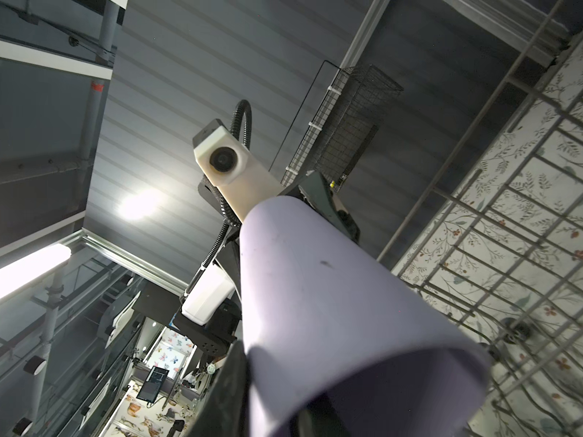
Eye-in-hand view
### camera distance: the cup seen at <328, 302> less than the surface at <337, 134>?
Yes.

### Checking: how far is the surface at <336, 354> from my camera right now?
I'd say 6.5 centimeters.

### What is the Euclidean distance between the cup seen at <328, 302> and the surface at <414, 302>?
Close to 2.7 centimeters.

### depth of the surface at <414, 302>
It's about 8.2 centimeters away.

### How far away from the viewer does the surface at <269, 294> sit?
9.5 centimeters or so.

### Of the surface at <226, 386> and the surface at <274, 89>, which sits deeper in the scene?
I think the surface at <274, 89>.

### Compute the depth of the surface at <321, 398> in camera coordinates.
Around 7.0 centimeters.

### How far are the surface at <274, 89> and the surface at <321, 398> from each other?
It's about 66.9 centimeters.

